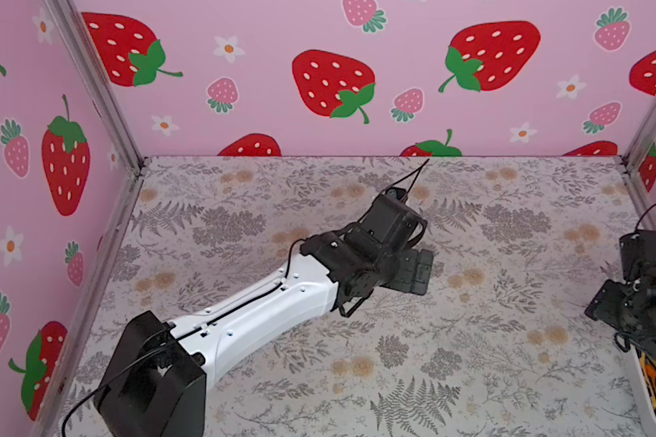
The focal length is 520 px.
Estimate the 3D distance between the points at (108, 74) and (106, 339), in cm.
53.5
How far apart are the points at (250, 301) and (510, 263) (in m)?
0.673
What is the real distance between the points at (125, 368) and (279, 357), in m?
0.479
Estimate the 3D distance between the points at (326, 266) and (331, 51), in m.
0.615
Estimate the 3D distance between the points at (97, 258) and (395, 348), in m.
0.661
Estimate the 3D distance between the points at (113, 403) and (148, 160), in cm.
86.9
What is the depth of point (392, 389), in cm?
89.1
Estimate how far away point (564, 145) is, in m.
1.259
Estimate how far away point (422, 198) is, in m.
1.167
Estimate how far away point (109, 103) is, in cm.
110.9
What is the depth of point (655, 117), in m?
1.157
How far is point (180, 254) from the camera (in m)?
1.066
